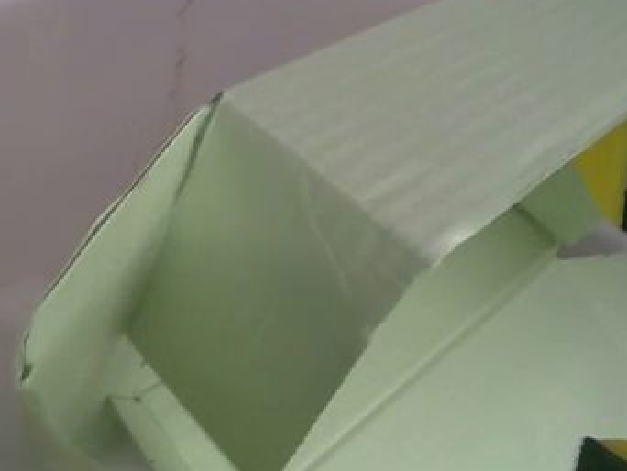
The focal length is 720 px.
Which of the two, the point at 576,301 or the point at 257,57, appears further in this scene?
the point at 576,301

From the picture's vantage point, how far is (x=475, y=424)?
0.217 m

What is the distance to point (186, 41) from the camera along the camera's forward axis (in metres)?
0.216

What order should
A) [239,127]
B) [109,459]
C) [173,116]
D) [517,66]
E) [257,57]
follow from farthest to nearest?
[257,57], [173,116], [109,459], [517,66], [239,127]

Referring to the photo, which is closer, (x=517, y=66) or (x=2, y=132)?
(x=517, y=66)

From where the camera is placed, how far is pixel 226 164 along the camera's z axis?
10.2 centimetres

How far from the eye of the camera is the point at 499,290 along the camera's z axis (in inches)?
9.44

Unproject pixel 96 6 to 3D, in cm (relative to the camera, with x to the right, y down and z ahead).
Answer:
(-6.4, -6.7, 20.5)

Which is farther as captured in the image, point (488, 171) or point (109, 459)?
point (109, 459)

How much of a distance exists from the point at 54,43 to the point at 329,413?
0.417 ft

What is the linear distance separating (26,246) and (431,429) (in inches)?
4.78

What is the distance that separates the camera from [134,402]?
0.172m

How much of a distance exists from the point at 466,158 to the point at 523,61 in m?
0.030

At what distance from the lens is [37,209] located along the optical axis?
0.176m

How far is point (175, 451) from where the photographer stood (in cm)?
17.2

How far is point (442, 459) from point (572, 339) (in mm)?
69

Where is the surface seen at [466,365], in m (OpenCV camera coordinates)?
(0.045, 0.039, 0.223)

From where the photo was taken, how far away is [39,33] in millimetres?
193

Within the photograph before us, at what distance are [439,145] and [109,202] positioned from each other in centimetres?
10.9

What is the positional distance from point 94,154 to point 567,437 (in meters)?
0.165

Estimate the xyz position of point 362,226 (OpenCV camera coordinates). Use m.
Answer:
(0.006, -0.001, 0.093)

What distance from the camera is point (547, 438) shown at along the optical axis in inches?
8.93

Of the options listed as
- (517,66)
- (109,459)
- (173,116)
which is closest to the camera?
(517,66)
